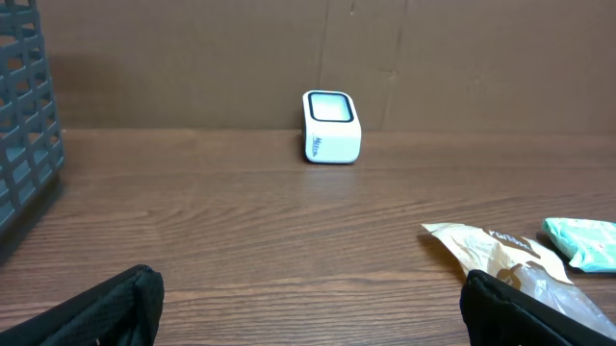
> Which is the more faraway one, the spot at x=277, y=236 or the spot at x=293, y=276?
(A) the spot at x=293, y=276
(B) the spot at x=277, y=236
B
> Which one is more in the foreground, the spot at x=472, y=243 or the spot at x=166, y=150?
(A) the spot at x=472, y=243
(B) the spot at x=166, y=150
A
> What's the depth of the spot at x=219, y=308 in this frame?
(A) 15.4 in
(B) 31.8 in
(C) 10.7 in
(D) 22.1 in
C
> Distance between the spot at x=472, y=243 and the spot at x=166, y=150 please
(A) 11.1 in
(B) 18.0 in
B
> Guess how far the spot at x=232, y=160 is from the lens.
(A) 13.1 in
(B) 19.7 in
B
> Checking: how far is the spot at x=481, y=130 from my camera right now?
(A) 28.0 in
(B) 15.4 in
A
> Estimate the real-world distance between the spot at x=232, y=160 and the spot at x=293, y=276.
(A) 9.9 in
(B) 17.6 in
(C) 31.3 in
A
